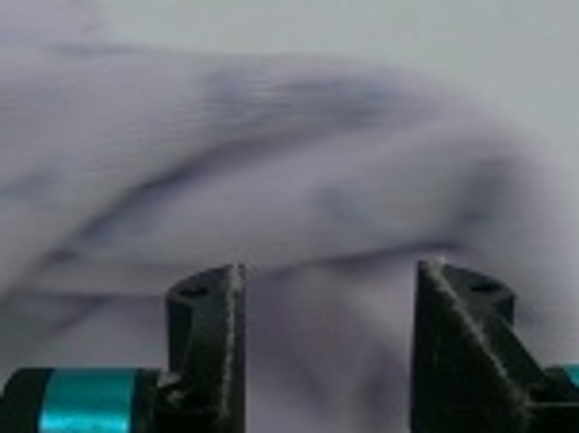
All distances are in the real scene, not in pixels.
How far apart, point to point, are point (339, 113) and point (577, 28)? Tell me briefly.
Answer:
About 22.2 centimetres.
From the camera's viewpoint, is point (366, 109) closer in than point (577, 28)?
Answer:
yep
Say the depth of point (335, 220). Answer in a sentence.
Answer:
Point (335, 220) sits about 13.5 centimetres away.
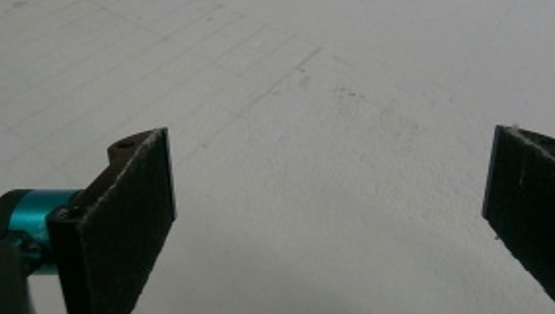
How far apart, point to point, are point (499, 268) and point (438, 174)? Tell me briefly.
Answer:
About 4.4 centimetres.
From the camera's viewpoint, is point (438, 174) closer in than point (499, 268)?
Answer:
nope
Say the depth of point (446, 223). Answer in a sentence.
Answer:
Point (446, 223) sits about 16.4 centimetres away.
